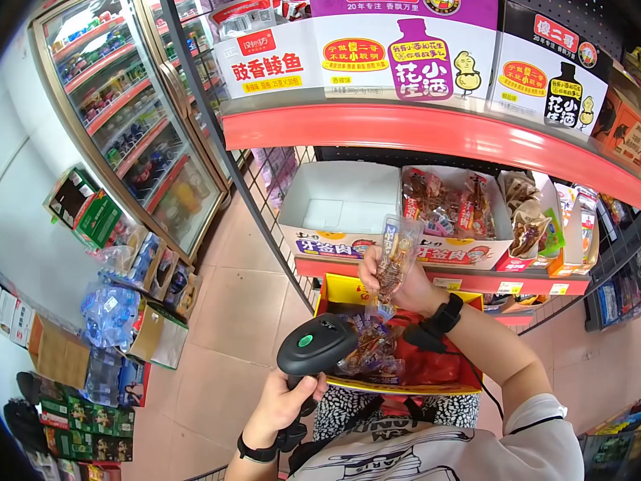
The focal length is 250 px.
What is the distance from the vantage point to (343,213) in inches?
21.18

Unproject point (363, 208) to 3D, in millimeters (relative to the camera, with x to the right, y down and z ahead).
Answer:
(94, -70, 537)

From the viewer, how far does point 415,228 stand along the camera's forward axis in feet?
0.942

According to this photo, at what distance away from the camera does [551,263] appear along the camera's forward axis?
344 mm

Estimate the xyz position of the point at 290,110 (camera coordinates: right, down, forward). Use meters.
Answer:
(-0.122, -0.504, 0.857)

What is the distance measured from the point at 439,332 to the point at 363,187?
0.327 m

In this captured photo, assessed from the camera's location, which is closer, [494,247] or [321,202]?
[494,247]

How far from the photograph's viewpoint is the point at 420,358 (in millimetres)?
501

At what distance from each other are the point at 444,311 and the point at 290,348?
21.2cm

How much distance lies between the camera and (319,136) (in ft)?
2.995

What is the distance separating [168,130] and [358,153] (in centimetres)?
221.0

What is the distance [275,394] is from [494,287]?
448mm

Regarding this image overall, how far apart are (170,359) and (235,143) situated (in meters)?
1.157

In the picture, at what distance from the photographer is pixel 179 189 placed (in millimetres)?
1309

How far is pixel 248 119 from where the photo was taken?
931 millimetres

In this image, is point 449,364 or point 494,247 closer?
point 494,247

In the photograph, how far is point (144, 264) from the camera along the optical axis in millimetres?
895

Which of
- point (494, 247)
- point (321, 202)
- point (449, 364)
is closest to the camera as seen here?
point (494, 247)

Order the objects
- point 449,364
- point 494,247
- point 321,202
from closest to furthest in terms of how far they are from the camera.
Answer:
point 494,247, point 449,364, point 321,202

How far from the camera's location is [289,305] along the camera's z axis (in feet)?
3.978

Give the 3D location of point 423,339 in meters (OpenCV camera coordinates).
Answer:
(0.153, 0.149, 0.325)

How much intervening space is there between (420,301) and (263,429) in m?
0.273
